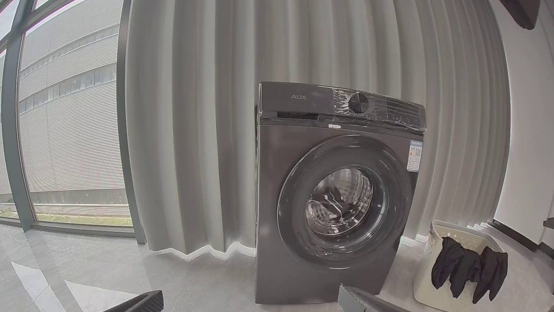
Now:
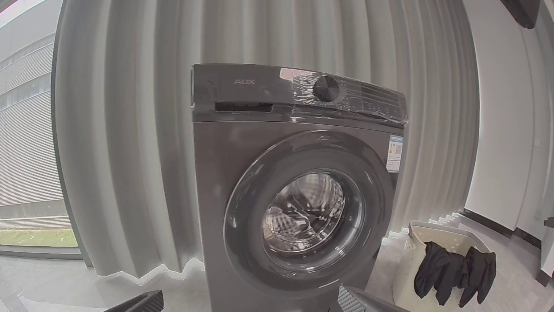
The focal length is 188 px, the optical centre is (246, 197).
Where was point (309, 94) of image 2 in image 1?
[345, 107]
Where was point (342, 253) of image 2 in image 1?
[369, 235]
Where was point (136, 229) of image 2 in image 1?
[190, 211]
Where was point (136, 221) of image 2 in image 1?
[191, 204]
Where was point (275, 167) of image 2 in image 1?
[318, 161]
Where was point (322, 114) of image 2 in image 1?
[355, 122]
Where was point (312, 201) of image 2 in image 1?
[345, 196]
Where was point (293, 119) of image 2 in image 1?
[332, 126]
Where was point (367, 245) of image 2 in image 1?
[389, 234]
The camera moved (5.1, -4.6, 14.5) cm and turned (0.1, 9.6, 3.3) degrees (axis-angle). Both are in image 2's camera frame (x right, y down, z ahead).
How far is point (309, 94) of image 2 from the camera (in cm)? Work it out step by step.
Match in image 1: (345, 107)
Lens distortion: too large to triangulate
Depth by eye ≈ 37.1 cm
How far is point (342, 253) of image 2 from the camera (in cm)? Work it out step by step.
Match in image 1: (369, 235)
Lens distortion: too large to triangulate
Depth by eye ≈ 51.6 cm
